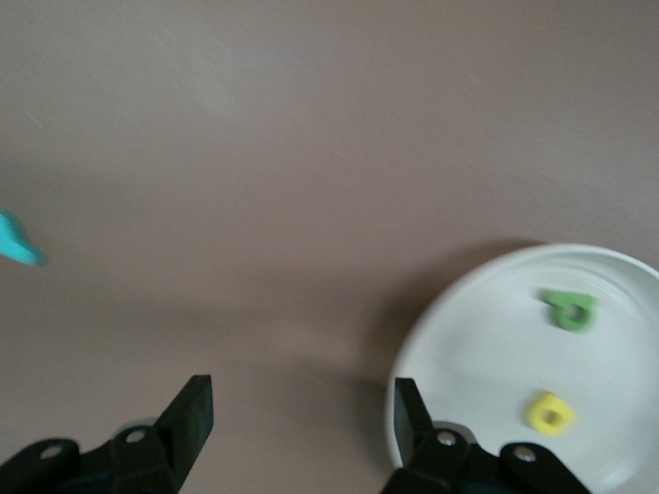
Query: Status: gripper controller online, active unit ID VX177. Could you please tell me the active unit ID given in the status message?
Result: Unit ID VX177
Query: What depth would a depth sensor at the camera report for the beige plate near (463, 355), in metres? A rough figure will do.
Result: ~0.25 m
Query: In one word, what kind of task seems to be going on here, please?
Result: Sorting
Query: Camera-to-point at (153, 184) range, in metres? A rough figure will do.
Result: ~0.23 m
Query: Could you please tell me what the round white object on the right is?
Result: It is a white plate.
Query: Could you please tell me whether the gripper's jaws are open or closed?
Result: The gripper's jaws are open.
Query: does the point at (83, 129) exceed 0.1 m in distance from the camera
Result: yep
